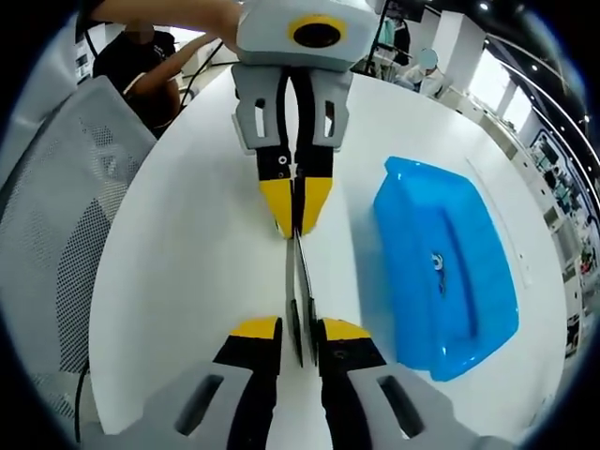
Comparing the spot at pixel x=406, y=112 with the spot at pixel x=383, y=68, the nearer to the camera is the spot at pixel x=406, y=112.
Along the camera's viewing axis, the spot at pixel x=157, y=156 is 20 centimeters out.
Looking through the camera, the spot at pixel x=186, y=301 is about 12 centimeters away.
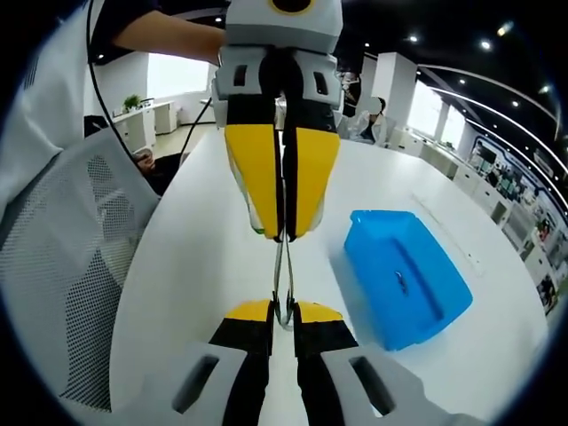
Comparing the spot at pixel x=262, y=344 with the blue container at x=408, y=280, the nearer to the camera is the spot at pixel x=262, y=344.
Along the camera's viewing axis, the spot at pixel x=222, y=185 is 33 centimeters out.
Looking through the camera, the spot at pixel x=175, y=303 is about 15 centimeters away.
